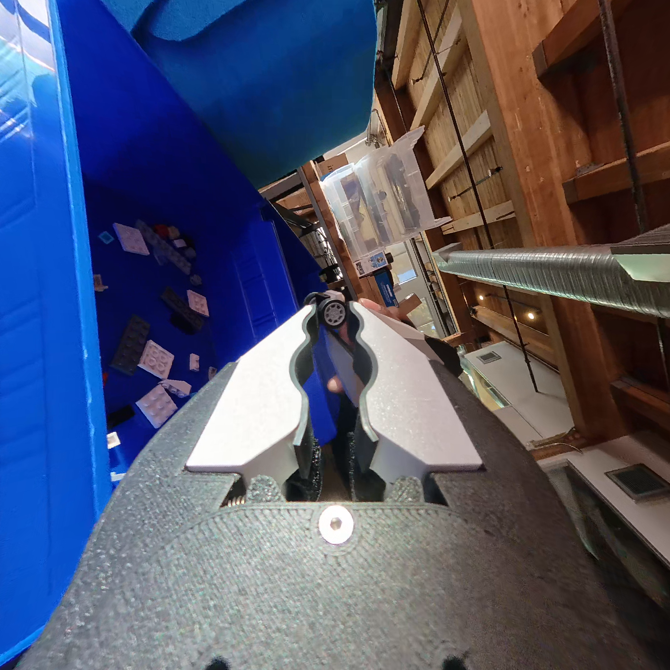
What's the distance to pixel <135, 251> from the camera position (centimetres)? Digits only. 24.5
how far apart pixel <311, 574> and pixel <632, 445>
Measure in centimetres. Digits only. 511.6
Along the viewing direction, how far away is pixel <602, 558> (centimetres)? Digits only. 323.2
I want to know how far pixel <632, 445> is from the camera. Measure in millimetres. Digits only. 3416
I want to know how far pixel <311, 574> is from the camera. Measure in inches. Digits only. 1.7
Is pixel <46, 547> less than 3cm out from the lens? No
